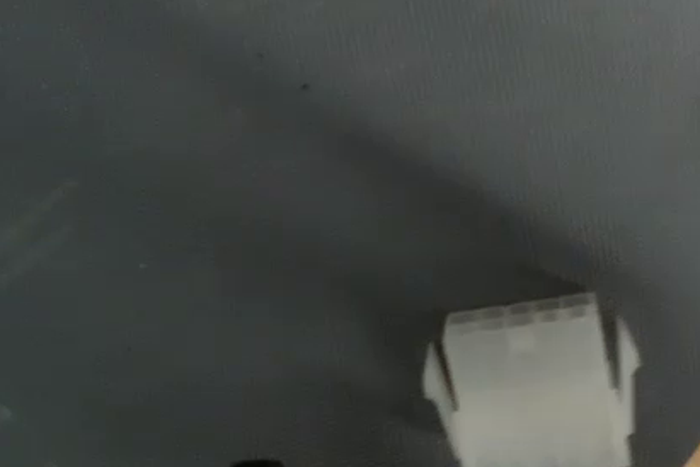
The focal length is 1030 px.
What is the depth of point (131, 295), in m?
0.159
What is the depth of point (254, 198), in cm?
15.3
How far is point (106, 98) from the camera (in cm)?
14.8
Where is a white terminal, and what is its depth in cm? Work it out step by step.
Pixel: (535, 389)
Endpoints: (434, 407), (634, 376)
Span in the image = √((634 - 434)² + (407 - 376)²) = 202 px
True span ≈ 3.1 cm
Distance = focal length · true span / span in the image = 1030 · 3.1 / 202 = 15.8 cm
